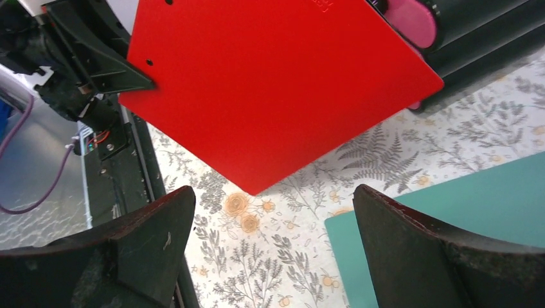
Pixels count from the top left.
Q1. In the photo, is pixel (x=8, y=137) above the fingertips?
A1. Yes.

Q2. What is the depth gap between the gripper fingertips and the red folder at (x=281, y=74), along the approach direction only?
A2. 13.9 centimeters.

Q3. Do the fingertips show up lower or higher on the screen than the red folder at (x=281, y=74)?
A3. Lower.

